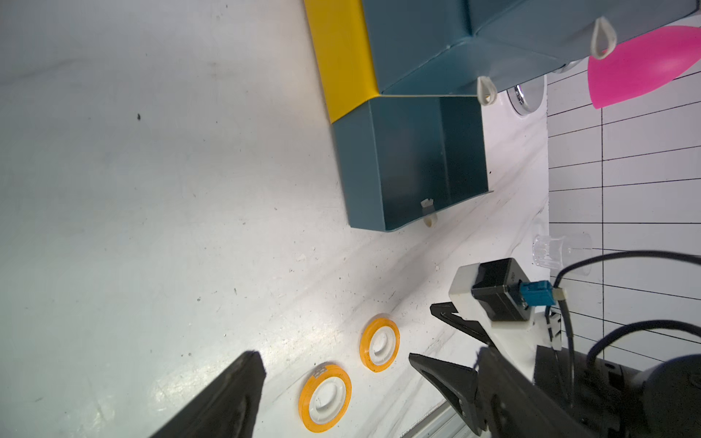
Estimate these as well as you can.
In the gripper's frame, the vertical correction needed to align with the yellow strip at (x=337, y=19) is 13.3 cm up.
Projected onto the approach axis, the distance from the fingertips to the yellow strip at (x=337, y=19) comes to 18.0 cm.
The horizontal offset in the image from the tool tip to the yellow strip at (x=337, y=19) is 1.9 cm to the left.
